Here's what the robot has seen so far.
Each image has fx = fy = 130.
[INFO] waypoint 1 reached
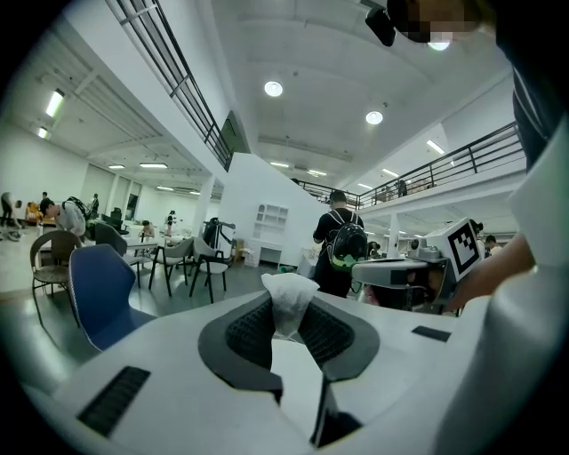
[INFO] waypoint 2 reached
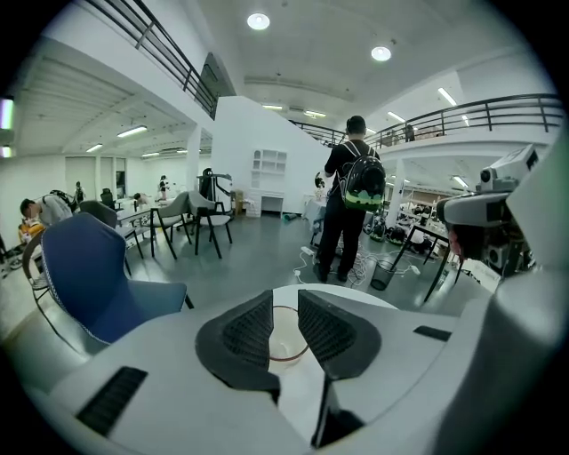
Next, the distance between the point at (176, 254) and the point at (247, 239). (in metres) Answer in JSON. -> {"estimate_m": 1.29}
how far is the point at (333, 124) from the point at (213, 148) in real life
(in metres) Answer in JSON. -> {"estimate_m": 9.06}
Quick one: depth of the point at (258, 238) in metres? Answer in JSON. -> {"estimate_m": 2.72}
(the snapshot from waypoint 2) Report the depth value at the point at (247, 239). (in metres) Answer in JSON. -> {"estimate_m": 2.59}
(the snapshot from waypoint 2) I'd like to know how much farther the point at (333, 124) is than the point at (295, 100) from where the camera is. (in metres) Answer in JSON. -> {"estimate_m": 1.71}
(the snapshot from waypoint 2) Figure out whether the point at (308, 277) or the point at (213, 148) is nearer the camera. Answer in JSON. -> {"estimate": "point at (308, 277)"}
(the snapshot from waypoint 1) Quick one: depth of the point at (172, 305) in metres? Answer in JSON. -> {"estimate_m": 1.37}
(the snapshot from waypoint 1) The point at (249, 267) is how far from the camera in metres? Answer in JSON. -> {"estimate_m": 4.08}
